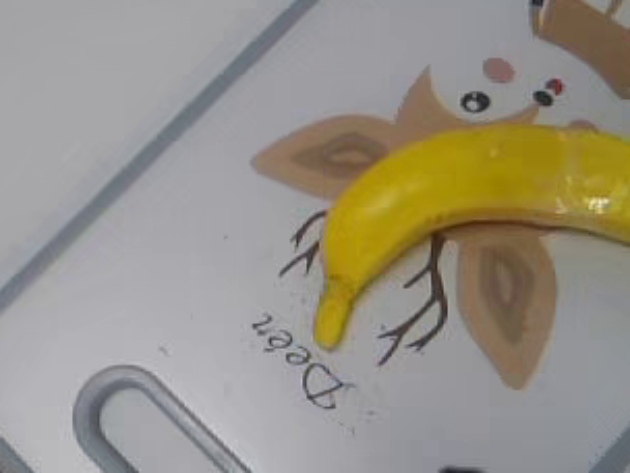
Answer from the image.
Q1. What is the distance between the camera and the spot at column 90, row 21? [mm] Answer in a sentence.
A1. From where the picture was taken, the spot at column 90, row 21 is about 453 millimeters away.

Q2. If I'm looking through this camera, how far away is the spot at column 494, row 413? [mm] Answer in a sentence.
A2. Looking through the camera, the spot at column 494, row 413 is about 387 millimeters away.

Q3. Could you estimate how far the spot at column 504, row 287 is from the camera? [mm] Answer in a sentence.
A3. The spot at column 504, row 287 lies at roughly 403 millimeters from the camera.

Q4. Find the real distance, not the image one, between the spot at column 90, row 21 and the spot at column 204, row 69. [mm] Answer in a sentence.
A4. In the real scene, the spot at column 90, row 21 and the spot at column 204, row 69 are separated by 59 millimeters, point to point.

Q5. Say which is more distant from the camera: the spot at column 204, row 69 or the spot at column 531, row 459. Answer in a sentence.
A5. As for the spot at column 204, row 69 and the spot at column 531, row 459, the farther away is the spot at column 204, row 69.

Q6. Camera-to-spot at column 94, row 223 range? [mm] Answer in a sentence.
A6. Looking through the camera, the spot at column 94, row 223 is about 417 millimeters away.

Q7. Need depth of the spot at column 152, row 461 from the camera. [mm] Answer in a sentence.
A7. Looking through the camera, the spot at column 152, row 461 is about 387 millimeters away.

